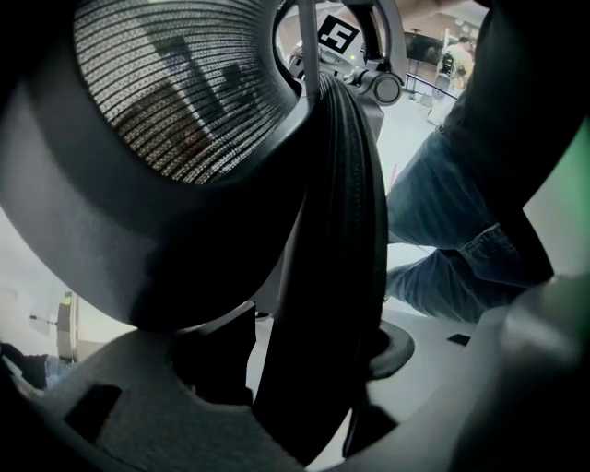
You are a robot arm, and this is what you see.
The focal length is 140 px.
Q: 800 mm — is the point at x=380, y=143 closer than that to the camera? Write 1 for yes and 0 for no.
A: 0
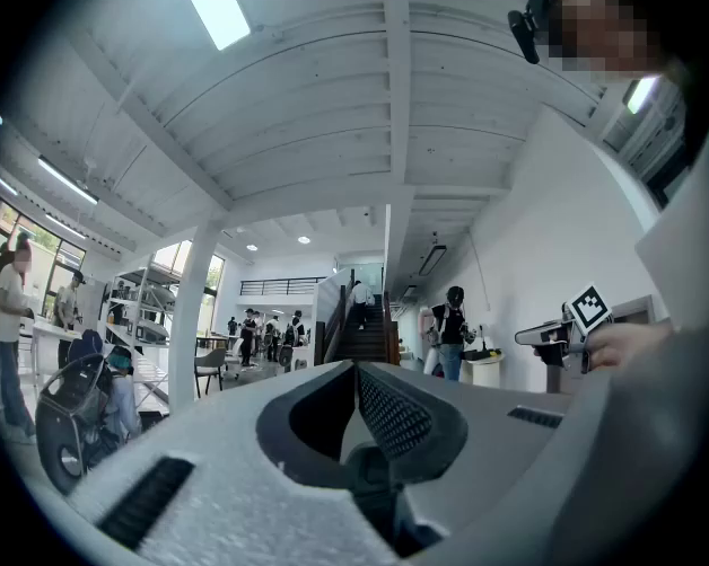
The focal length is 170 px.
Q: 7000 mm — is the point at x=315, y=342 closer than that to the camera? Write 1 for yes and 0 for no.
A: 1
